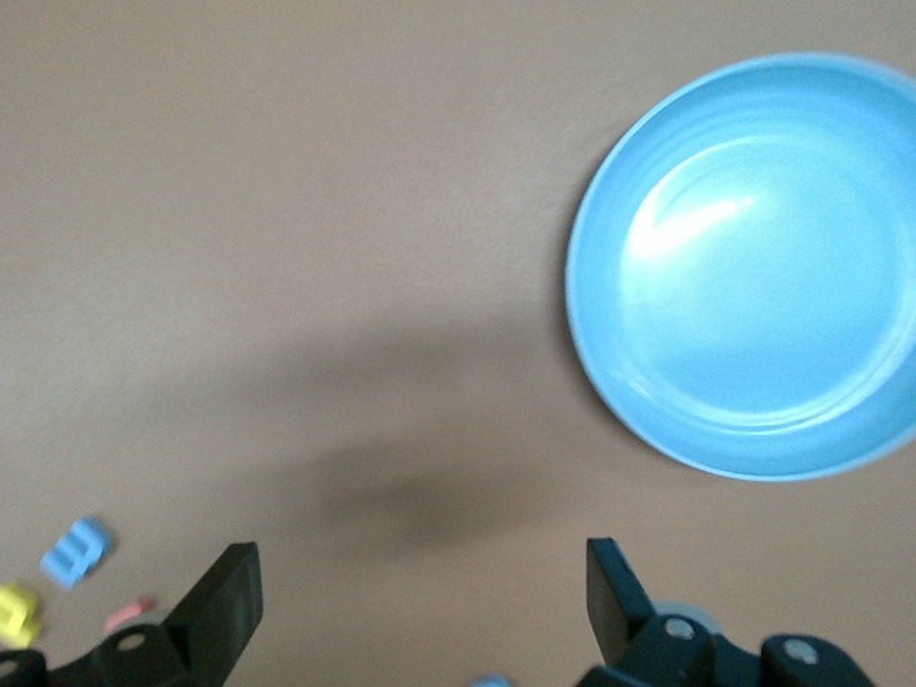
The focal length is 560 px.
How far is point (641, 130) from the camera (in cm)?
25.6
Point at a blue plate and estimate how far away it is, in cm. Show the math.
Location: (742, 258)
Edge pixels: (741, 63), (741, 477)
Size in the image = 477 - 63 = 414 px
Physical size ≈ 19.4 cm
Distance from the camera = focal length * physical size / size in the image = 560 * 19.4 / 414 = 26.2 cm
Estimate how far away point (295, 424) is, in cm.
31.3
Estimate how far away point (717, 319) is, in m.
0.280
